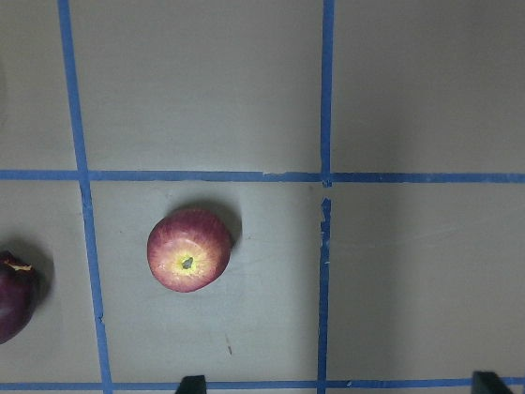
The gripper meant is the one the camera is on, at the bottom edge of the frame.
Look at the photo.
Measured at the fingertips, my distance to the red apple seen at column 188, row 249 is 0.253 m.
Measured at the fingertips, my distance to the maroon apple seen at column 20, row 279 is 0.376 m.
